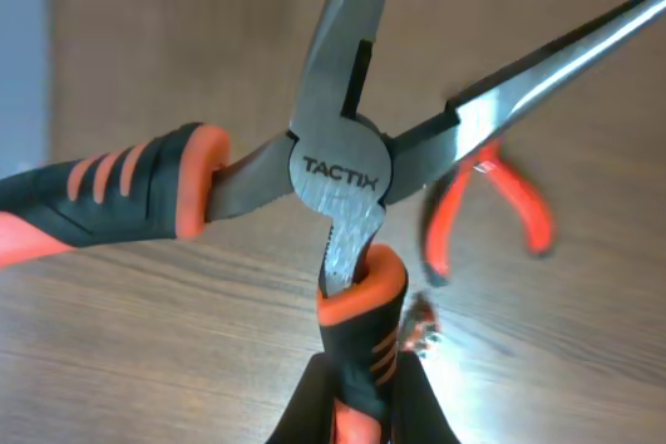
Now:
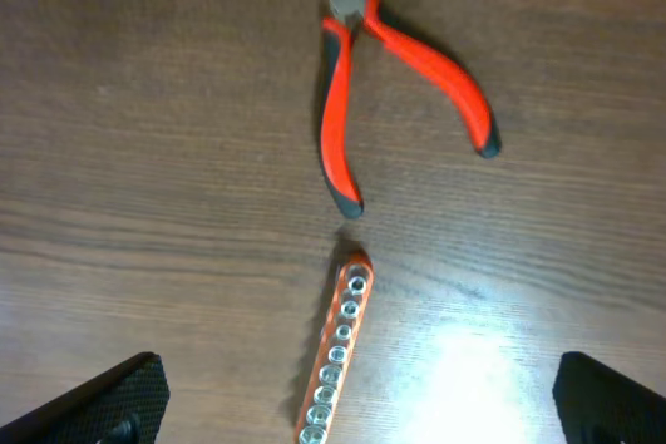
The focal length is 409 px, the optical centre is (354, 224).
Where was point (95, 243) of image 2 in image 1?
[224, 276]
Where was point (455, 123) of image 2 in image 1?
[520, 230]
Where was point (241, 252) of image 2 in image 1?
hidden
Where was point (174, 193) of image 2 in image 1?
[301, 247]
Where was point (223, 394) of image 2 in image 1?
hidden
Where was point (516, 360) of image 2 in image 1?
[523, 404]
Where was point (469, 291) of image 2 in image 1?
[502, 349]
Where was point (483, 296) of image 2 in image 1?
[510, 354]
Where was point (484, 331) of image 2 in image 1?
[506, 380]
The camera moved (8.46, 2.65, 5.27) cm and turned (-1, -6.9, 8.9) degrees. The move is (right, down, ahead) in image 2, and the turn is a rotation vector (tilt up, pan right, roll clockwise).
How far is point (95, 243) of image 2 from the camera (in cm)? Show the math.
Match in image 1: (224, 276)
Lens distortion: small
Corrected for the turn = (224, 276) rotated by (1, 6.9, -8.9) degrees = (285, 283)
Shift in x = 285 - 95 = 190 px
Pixels from centre = 285 - 354 = -69 px
Depth = (focal length · move right - pixels from centre · move ahead) / shift = (409 · 8.46 - (-69) · 5.27) / 190 = (3460.14 - (-363.63)) / 190 = 3823.77 / 190 = 20.1 cm
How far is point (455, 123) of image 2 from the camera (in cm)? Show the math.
Match in image 1: (520, 230)
Lens distortion: small
Corrected for the turn = (520, 230) rotated by (1, 6.9, -8.9) degrees = (579, 192)
Shift in x = 579 - 455 = 124 px
Pixels from centre = 579 - 354 = 225 px
Depth = (focal length · move right - pixels from centre · move ahead) / shift = (409 · 8.46 - 225 · 5.27) / 124 = (3460.14 - 1185.75) / 124 = 2274.39 / 124 = 18.3 cm
